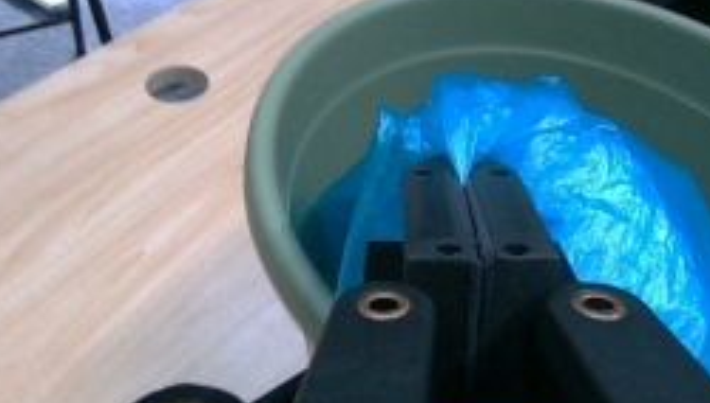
Point (504, 205) is at a depth of 92 mm.
Of point (24, 63) and point (276, 58), the more distant from the viewpoint is point (24, 63).
From where the picture was taken, point (512, 350) is about 82 mm away.
Taking depth into account, point (276, 58) and point (24, 63) are 1189 mm apart.
Measured from the camera, point (231, 322) is 367 mm away.
